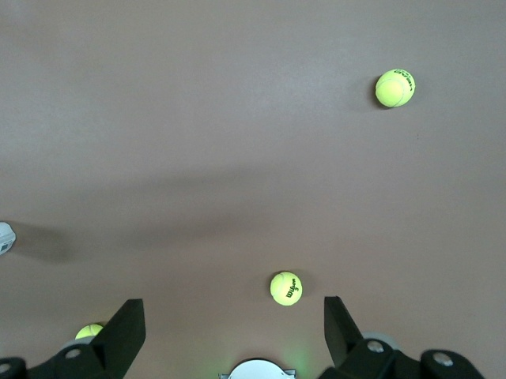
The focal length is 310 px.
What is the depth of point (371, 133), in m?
0.614
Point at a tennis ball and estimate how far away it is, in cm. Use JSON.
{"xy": [396, 83], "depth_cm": 54.3}
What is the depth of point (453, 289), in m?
0.688
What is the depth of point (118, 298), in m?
0.708
